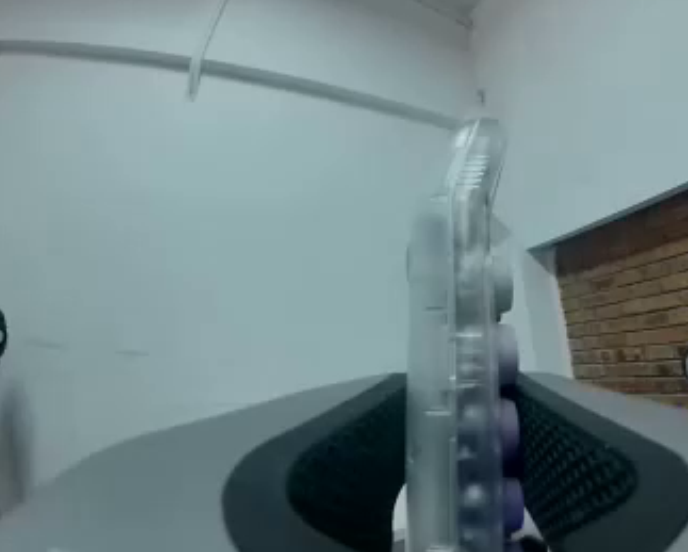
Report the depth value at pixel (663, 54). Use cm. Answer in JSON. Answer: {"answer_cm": 60.7}
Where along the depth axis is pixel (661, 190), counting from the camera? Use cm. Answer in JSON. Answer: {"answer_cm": 71.5}
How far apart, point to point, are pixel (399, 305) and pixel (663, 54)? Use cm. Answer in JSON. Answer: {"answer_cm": 149.8}
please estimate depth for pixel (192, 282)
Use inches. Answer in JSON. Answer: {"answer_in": 47.2}
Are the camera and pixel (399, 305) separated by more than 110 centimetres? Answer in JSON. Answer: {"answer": true}
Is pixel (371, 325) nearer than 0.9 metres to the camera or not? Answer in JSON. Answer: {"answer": false}
